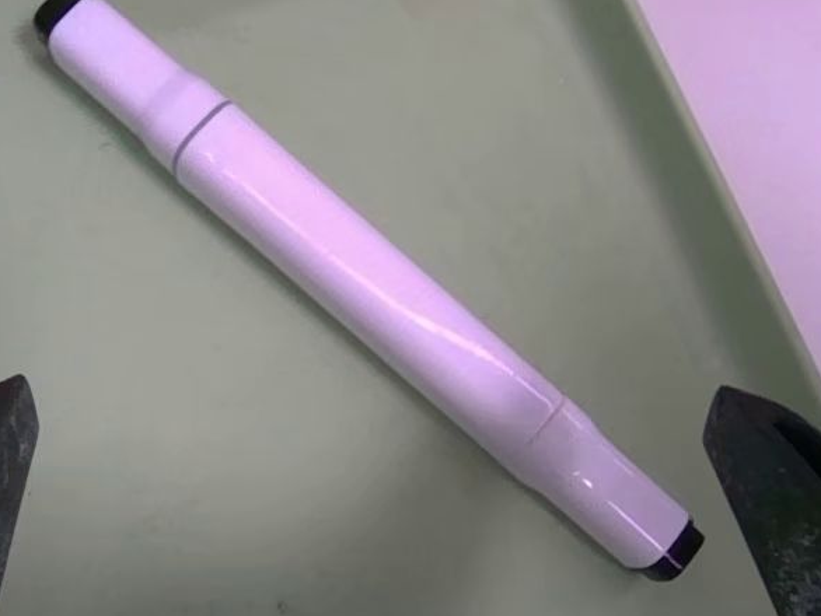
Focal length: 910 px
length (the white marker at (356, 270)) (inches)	5.9
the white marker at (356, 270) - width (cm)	1.6
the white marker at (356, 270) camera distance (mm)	158
